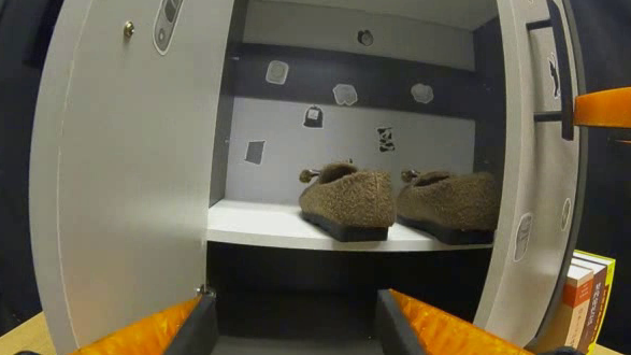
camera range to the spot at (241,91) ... 610 mm
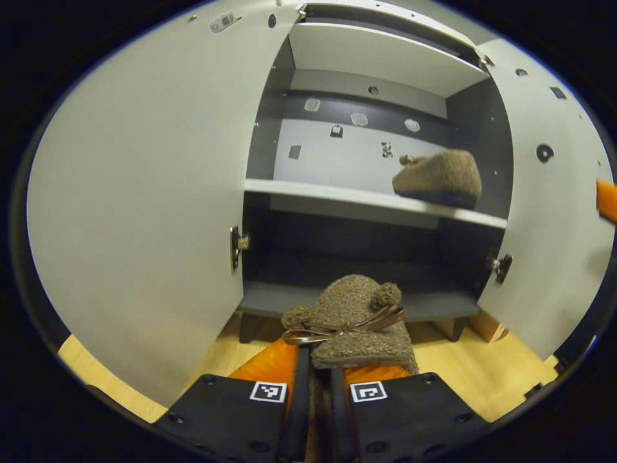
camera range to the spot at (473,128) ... 333 mm
